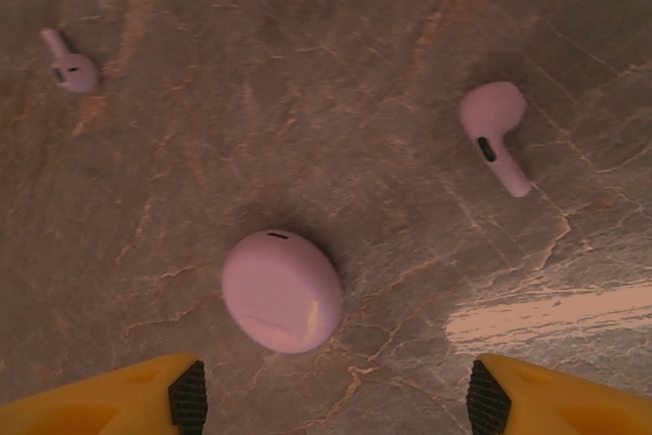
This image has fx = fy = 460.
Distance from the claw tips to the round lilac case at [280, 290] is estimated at 7 cm.
